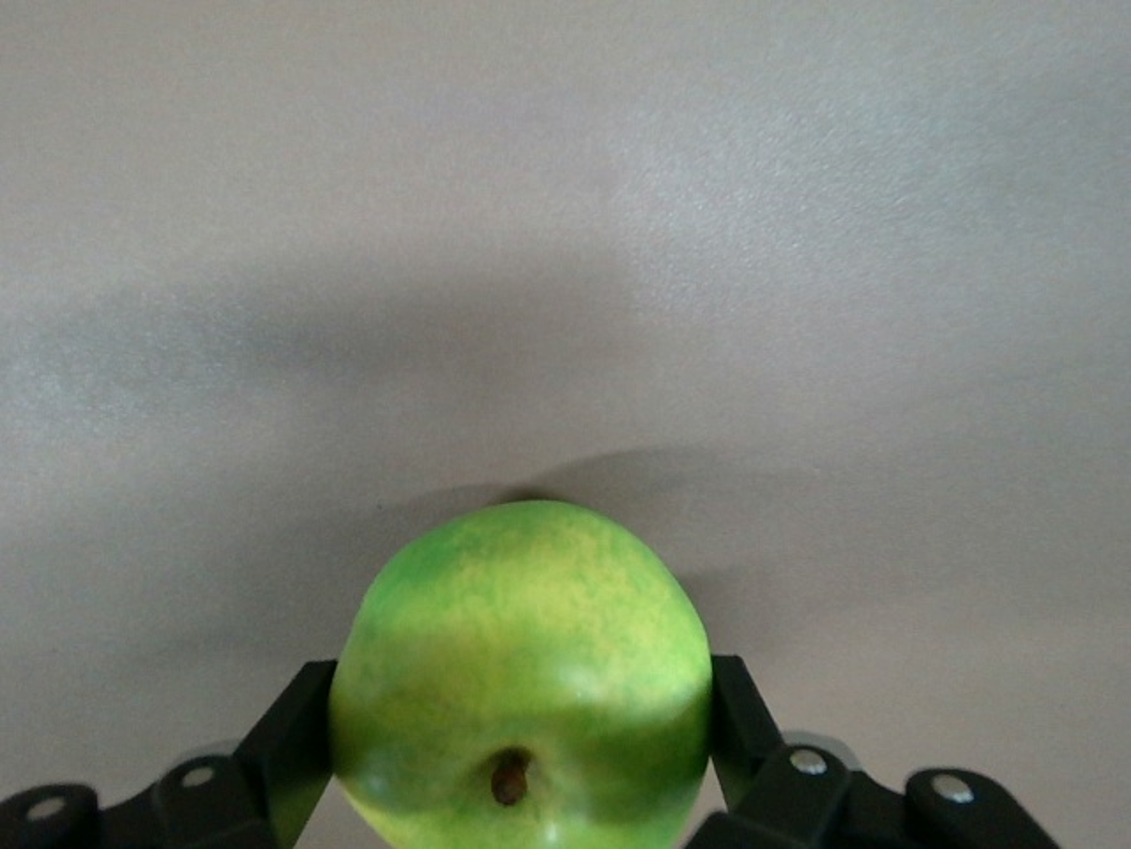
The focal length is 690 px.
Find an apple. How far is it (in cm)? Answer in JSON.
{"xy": [520, 694], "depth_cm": 11.9}
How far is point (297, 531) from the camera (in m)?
0.189
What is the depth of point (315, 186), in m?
0.168
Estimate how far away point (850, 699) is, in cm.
20.1
